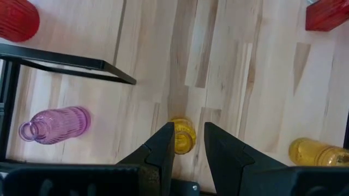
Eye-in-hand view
Q1. Do you know how wide the purple vase located at (54, 125) is? I need it in centimetres.
A1. 5.9 centimetres

Q2. Please tell me how long the purple vase located at (54, 125) is. I need it in centimetres.
A2. 13.0 centimetres

Q3. Any idea how far the purple vase located at (54, 125) is from the yellow vase located at (181, 136)? I need it in centimetres.
A3. 21.1 centimetres

